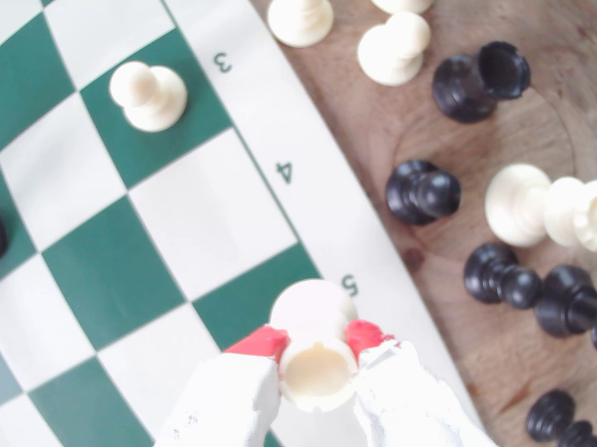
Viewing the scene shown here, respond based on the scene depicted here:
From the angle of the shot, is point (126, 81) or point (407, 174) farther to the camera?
point (407, 174)

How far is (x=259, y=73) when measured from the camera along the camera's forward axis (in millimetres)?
142

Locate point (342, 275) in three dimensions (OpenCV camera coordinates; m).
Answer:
(0.013, 0.015, 0.146)

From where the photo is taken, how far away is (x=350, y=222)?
14.5 cm

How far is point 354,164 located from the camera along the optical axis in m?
0.145

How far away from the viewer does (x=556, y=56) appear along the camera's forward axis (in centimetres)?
14.3

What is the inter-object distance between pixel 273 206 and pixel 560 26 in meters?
0.117

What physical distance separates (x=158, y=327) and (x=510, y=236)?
0.108m

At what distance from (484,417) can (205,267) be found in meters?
0.104

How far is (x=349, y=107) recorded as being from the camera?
0.474ft

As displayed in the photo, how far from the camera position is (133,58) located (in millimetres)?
141

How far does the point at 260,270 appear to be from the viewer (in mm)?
146

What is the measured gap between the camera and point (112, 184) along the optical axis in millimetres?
144

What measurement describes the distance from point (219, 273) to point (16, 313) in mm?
74

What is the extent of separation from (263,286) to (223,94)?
0.186 ft

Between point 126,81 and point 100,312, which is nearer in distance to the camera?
point 126,81

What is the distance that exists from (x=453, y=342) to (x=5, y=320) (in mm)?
149

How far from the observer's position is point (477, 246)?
0.146 metres

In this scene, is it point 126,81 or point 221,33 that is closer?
point 126,81

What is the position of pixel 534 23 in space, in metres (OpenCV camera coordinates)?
(0.079, -0.068, 0.142)

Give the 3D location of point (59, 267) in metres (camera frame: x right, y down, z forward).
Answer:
(-0.075, 0.014, 0.145)
